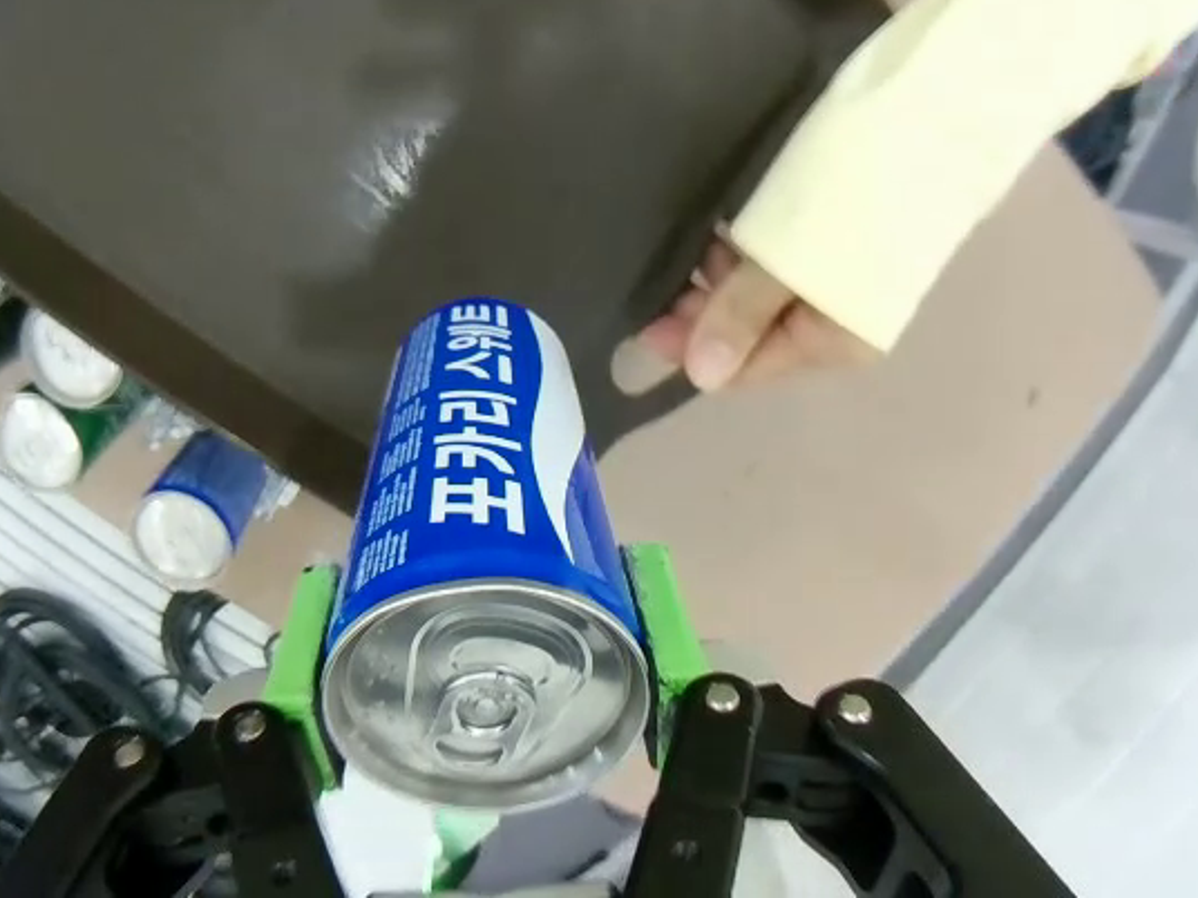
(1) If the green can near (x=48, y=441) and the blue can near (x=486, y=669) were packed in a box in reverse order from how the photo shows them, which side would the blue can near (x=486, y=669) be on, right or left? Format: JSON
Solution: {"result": "left"}
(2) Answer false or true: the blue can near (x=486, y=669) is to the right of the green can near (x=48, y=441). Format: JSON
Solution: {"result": "true"}
